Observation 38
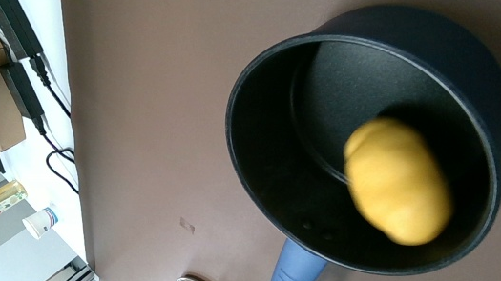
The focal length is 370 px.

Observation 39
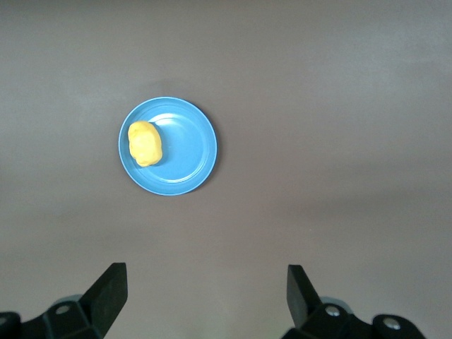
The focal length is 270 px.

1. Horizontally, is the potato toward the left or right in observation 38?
right
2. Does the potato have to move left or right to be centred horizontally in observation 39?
right
